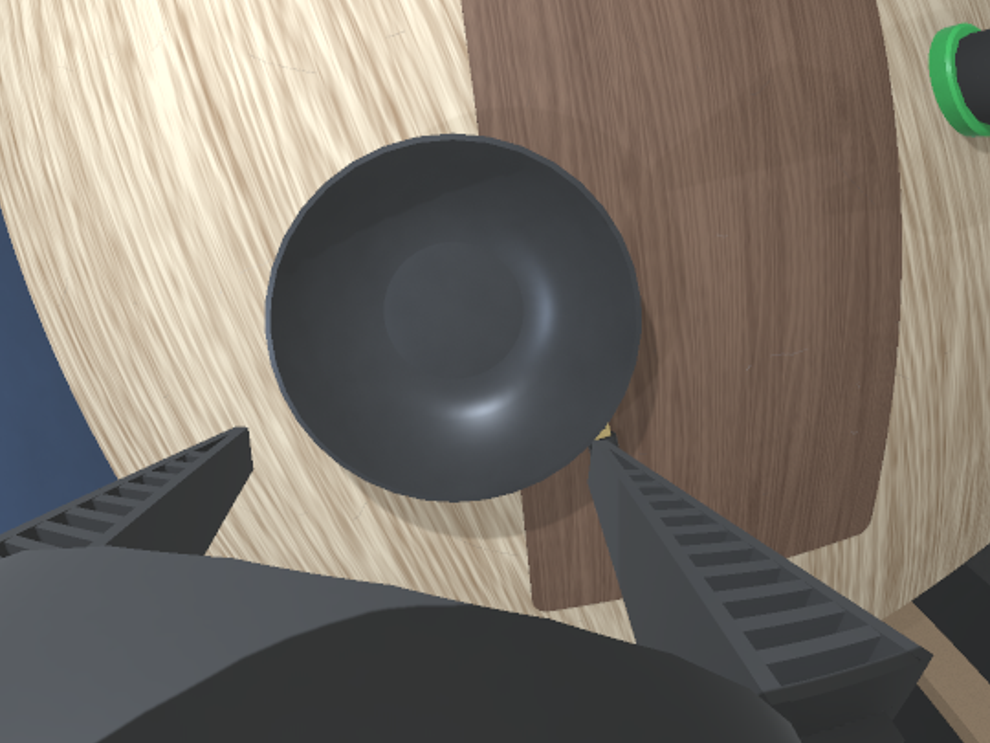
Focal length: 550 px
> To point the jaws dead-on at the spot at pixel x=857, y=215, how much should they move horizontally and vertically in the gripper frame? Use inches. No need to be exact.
11 inches to the right, then 2 inches up
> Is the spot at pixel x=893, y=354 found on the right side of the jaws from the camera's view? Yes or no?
Yes
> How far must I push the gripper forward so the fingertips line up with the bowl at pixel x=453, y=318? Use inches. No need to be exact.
8 inches
